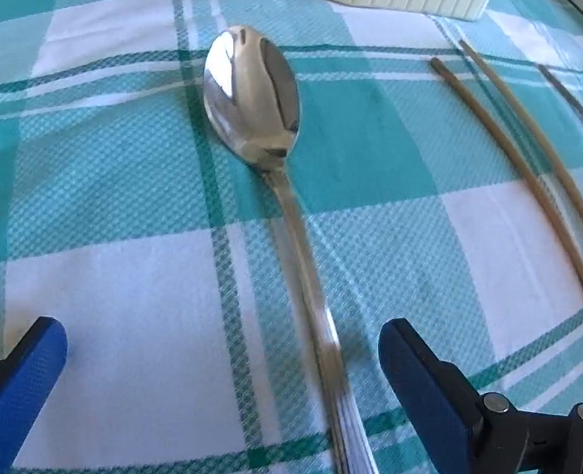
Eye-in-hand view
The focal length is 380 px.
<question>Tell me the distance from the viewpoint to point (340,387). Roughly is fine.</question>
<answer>12 cm</answer>
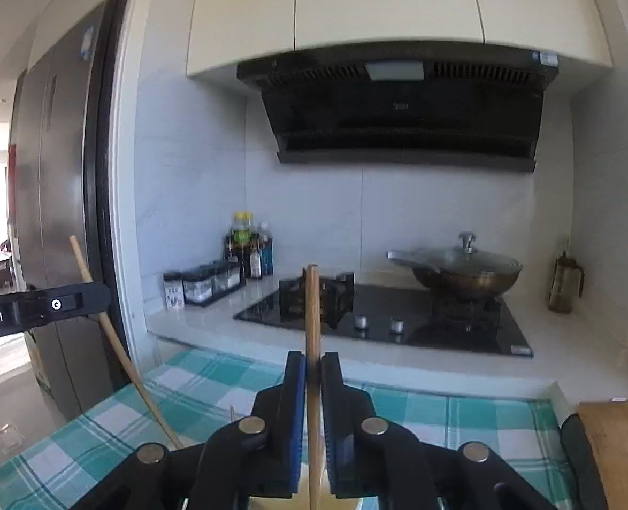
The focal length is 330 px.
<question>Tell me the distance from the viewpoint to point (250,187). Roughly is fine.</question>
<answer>131 cm</answer>
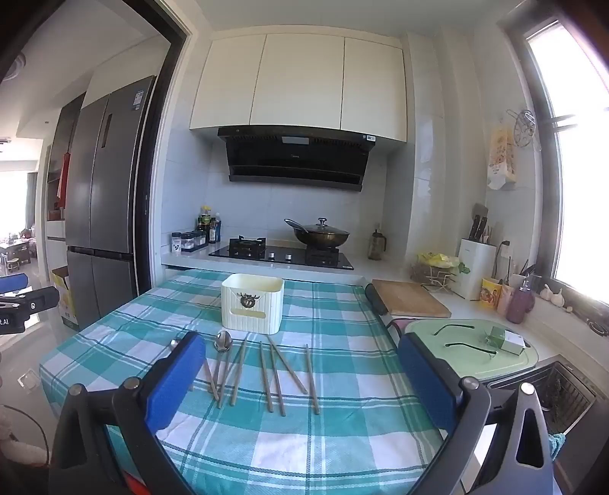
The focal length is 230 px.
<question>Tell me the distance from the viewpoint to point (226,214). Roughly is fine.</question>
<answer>160 cm</answer>
